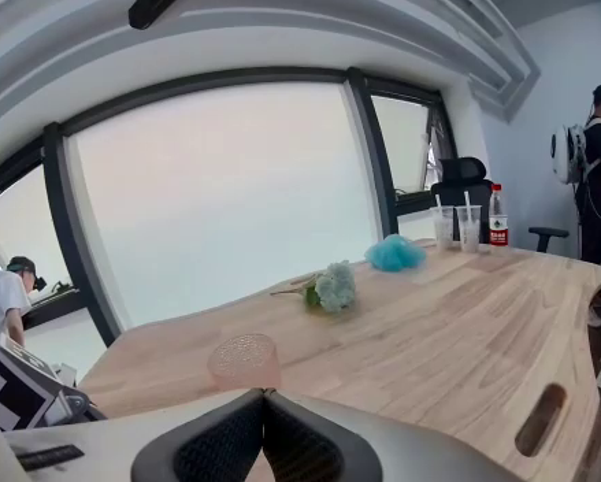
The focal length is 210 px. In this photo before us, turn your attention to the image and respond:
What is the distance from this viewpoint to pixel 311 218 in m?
1.11

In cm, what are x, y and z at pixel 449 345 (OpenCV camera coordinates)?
(23.7, 14.8, 26.3)

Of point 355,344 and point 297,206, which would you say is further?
point 297,206

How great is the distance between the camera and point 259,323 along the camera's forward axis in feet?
1.45

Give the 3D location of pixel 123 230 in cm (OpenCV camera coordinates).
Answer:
(-80.6, -8.3, 76.1)

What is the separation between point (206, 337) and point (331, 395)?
1.076 feet

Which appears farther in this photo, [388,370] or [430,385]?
[388,370]

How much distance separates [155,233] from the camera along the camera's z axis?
81.8 centimetres

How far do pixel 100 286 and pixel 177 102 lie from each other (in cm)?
96.8

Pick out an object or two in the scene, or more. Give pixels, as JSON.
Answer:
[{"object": "bottle", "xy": [496, 222]}, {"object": "cup", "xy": [244, 356]}]

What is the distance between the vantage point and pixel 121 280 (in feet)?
2.47

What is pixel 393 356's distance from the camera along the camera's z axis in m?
0.27

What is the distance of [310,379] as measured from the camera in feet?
0.82

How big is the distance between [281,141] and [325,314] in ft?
3.00

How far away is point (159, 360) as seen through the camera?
1.075ft

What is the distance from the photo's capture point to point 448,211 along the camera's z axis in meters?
0.73

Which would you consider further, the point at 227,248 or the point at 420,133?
the point at 420,133

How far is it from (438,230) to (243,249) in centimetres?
84.9
